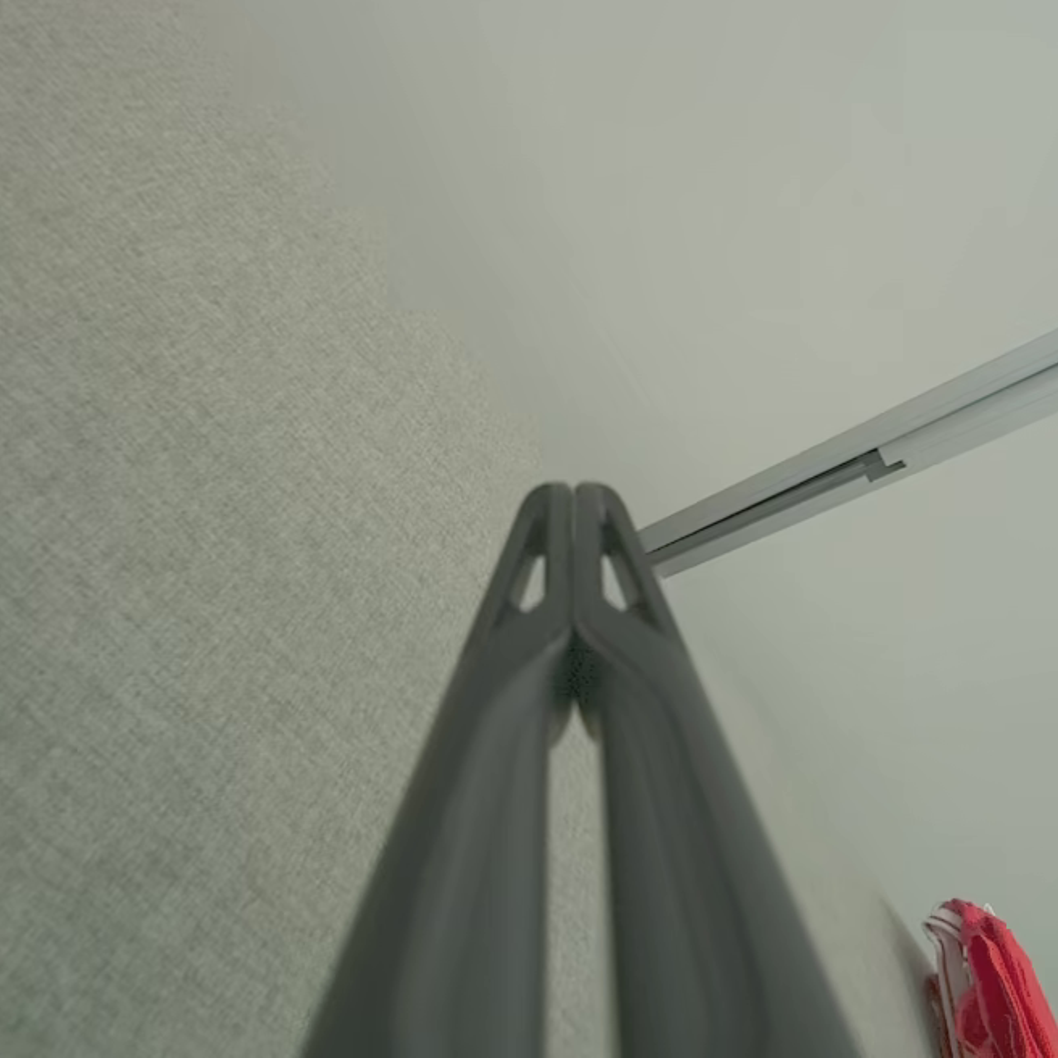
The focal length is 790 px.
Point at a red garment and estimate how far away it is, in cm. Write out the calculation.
Pixel: (999, 1012)
Opposite edges: (961, 1000), (1033, 969)
Size in pixels = √((1033 - 961)² + (1000 - 969)²) = 78 px
Physical size ≈ 5.2 cm
Distance = focal length × physical size / size in pixels = 790 × 5.2 / 78 = 52.7 cm
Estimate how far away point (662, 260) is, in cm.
68.5
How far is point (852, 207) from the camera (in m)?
0.642
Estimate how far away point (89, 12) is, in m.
0.279
